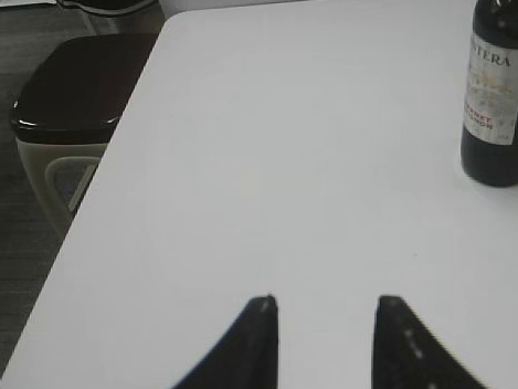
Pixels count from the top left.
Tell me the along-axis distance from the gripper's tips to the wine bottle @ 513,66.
28 centimetres
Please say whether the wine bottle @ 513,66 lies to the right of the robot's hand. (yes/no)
yes
